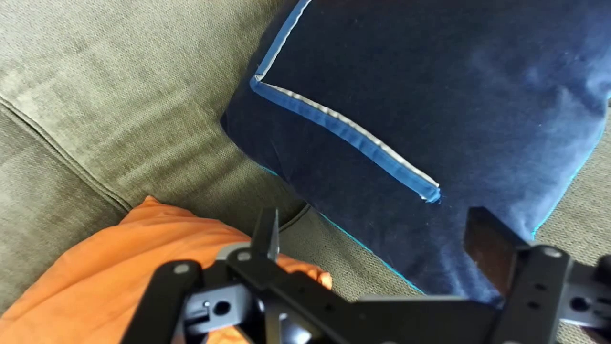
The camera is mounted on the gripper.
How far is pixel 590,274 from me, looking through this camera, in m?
About 0.113 metres from the camera.
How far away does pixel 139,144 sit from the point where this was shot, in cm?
Estimated at 49.4 centimetres.
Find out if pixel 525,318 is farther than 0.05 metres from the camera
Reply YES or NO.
YES.
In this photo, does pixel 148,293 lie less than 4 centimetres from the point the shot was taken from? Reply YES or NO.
NO.
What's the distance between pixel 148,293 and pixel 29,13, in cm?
About 48.3 centimetres apart.
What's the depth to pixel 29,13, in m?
0.415 metres, roughly.
